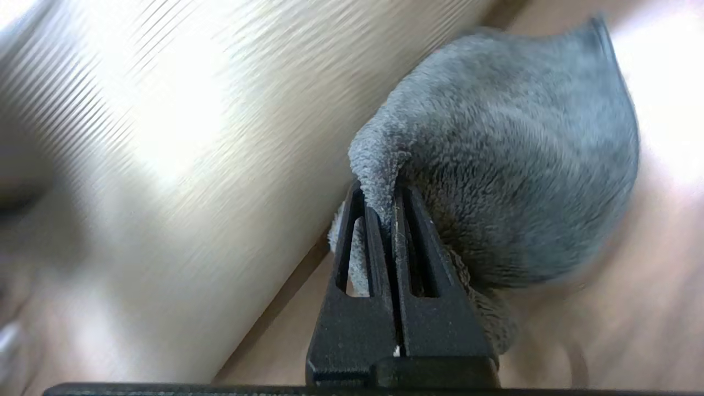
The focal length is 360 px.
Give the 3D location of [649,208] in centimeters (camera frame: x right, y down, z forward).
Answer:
(15.7, 0.2, 18.7)

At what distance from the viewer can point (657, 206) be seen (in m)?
0.18

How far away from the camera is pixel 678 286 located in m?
0.18

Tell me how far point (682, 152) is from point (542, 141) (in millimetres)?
85

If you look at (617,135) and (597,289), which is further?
(597,289)

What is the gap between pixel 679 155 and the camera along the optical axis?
179 millimetres

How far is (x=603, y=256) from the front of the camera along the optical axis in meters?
0.19

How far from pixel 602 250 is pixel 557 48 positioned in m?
0.11

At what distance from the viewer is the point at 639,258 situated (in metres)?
0.19

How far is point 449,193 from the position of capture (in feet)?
0.48

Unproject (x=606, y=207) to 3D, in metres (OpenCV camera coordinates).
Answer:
(0.123, 0.002, 0.172)

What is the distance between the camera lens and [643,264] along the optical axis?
0.19 m

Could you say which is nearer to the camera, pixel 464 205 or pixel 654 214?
pixel 464 205

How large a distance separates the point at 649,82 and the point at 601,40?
3.5 cm

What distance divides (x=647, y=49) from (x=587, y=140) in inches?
2.61

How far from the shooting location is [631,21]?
18.4 centimetres

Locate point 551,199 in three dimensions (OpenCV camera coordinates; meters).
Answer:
(0.092, -0.002, 0.163)

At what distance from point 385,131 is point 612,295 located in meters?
0.17

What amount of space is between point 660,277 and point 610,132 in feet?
0.29

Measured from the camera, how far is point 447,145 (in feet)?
0.46

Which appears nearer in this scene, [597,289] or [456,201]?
[456,201]
